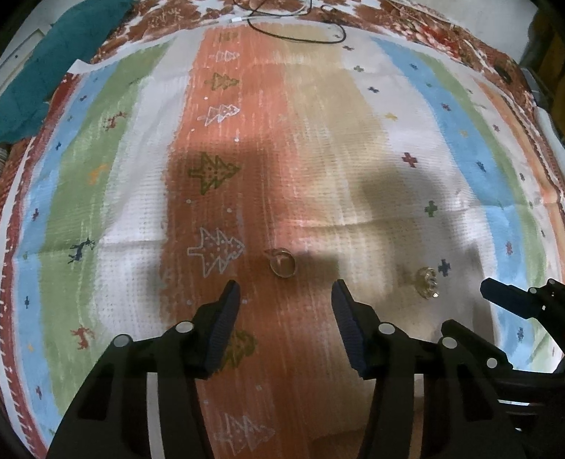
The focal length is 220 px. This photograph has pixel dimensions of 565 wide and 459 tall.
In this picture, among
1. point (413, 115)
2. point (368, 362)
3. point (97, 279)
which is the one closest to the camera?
point (368, 362)

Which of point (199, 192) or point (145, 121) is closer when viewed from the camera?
point (199, 192)

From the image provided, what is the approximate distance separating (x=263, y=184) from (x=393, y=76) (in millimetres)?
276

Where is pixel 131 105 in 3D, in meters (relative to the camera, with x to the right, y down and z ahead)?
(-0.189, -0.155, 0.200)

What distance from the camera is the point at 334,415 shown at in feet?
0.387

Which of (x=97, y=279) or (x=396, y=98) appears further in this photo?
(x=396, y=98)

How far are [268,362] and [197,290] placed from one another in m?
0.068

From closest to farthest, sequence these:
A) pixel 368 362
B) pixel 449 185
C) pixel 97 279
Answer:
pixel 368 362 → pixel 97 279 → pixel 449 185

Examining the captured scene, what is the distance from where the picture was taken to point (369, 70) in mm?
247

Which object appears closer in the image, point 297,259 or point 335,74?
point 297,259

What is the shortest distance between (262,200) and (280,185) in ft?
0.063

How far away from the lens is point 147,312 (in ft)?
0.432

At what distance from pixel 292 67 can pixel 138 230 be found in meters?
0.254

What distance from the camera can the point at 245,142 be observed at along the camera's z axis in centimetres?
18.6

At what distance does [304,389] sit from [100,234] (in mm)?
203

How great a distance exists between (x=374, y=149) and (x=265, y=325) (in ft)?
0.597

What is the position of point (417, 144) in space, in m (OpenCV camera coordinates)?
(0.148, -0.094, 0.202)

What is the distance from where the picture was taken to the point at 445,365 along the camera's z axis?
1.96 inches

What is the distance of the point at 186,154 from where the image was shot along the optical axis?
0.578ft

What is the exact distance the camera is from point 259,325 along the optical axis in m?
0.138

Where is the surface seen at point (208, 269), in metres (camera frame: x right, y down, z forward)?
(-0.052, 0.028, 0.148)

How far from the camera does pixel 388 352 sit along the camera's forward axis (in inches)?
2.47

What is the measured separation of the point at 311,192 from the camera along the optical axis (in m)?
0.175
